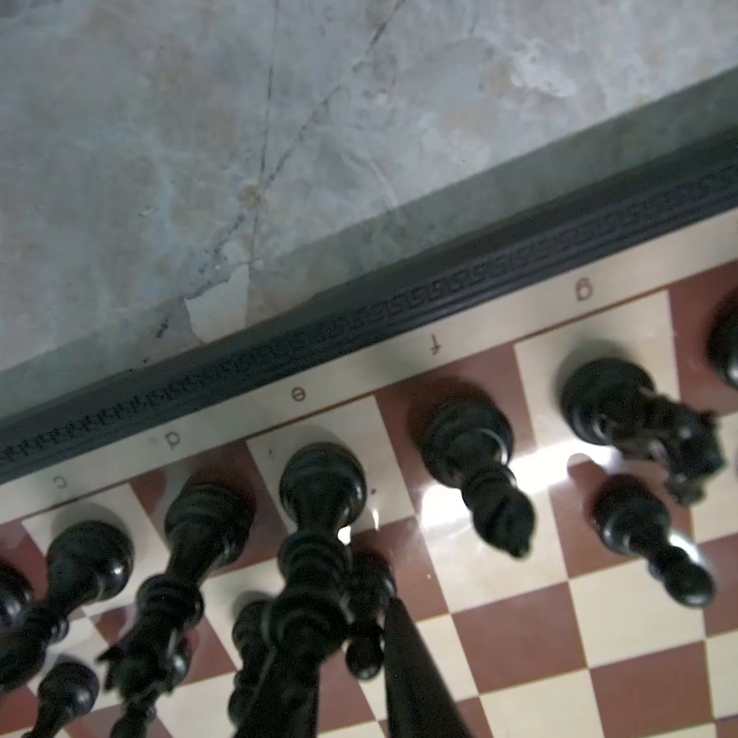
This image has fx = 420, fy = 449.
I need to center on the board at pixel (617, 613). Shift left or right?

right

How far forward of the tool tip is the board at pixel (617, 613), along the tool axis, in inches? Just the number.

0.4

